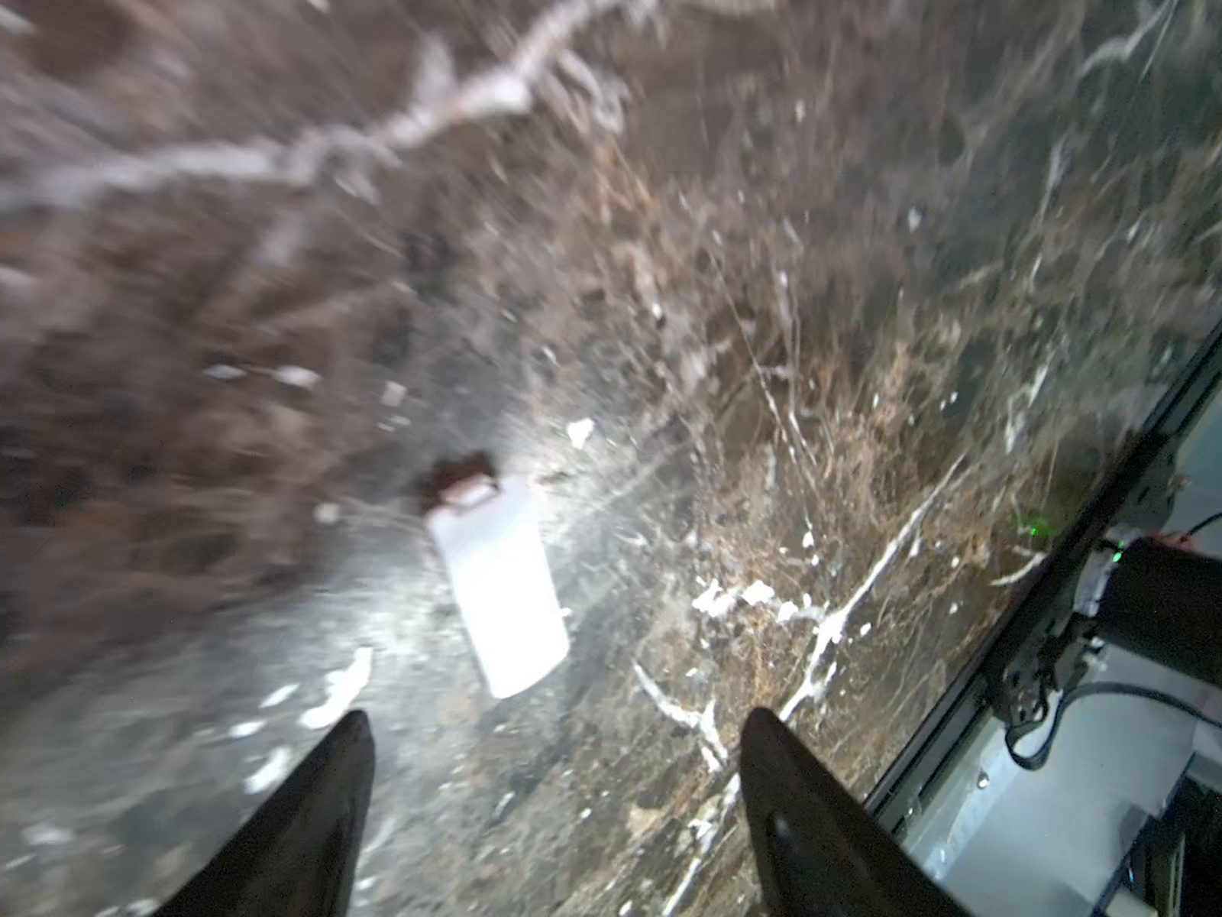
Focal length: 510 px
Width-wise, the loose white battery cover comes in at 2.5 centimetres.
